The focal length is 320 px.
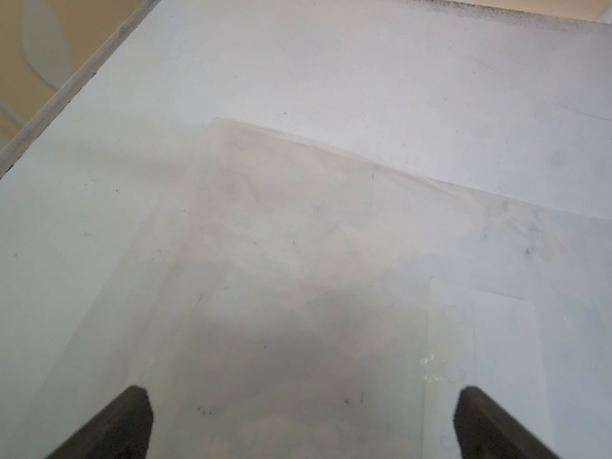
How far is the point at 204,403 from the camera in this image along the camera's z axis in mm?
138

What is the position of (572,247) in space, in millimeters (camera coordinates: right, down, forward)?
(153, 10, 182)

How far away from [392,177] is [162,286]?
149mm

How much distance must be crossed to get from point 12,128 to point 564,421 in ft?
1.32

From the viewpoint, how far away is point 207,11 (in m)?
0.30

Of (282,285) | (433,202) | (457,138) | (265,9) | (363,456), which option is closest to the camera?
(363,456)

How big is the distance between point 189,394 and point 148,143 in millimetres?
155

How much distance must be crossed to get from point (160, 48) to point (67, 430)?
267 millimetres

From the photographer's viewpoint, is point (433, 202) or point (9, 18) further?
point (9, 18)

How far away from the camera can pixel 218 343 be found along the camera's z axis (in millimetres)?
150

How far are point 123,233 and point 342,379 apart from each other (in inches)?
5.50

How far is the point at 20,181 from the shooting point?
0.19 metres

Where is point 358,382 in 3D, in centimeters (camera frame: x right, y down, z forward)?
(2.3, 6.5, 14.3)

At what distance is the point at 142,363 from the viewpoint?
14.5cm

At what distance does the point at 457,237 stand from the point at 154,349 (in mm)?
170

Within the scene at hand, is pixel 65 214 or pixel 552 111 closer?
pixel 65 214

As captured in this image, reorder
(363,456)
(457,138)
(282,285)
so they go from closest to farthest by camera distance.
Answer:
(363,456) → (282,285) → (457,138)

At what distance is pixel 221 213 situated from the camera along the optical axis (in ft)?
0.61

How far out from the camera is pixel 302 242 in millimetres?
178

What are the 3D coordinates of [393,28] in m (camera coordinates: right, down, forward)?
(0.083, -0.179, 0.298)

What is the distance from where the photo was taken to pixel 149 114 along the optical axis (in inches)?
8.98

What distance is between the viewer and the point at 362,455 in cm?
13.0

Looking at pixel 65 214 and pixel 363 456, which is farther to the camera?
pixel 65 214
